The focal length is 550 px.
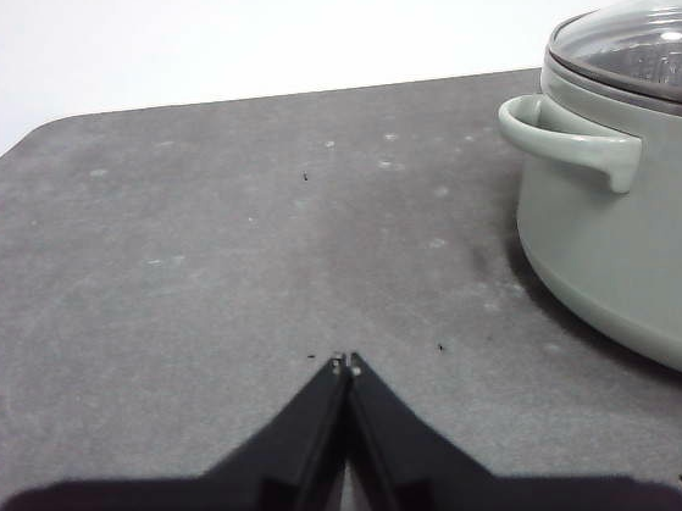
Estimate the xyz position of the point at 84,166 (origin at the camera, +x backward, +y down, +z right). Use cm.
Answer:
(-59.4, -9.5, -27.2)

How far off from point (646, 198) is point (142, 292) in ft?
1.009

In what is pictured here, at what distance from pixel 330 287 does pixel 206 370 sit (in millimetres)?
100

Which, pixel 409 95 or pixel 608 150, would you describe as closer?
pixel 608 150

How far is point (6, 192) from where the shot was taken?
1.812ft

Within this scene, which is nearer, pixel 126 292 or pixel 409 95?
pixel 126 292

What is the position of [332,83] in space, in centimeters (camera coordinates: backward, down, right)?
(-77.0, -23.9, -1.2)

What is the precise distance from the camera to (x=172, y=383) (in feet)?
1.001

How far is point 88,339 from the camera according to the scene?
0.343 metres

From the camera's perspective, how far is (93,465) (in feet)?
0.866

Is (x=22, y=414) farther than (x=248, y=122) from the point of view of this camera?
No

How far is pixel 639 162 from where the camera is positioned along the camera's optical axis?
0.228 m

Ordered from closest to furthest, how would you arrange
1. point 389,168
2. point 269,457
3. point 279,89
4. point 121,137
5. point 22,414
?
point 269,457 < point 22,414 < point 389,168 < point 121,137 < point 279,89

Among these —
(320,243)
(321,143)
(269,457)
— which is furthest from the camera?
(321,143)

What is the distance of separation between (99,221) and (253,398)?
0.881 ft

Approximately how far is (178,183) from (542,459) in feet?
1.352

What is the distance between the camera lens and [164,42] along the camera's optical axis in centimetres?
71.3

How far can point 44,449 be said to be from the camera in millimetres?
274

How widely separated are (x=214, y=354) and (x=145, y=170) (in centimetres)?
31.2

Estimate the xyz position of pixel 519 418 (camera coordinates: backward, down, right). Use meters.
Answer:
(-0.264, 0.078, 0.085)

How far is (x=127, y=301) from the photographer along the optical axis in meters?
0.375

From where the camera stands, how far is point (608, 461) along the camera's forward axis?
0.240 meters

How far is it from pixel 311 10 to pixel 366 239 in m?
0.431
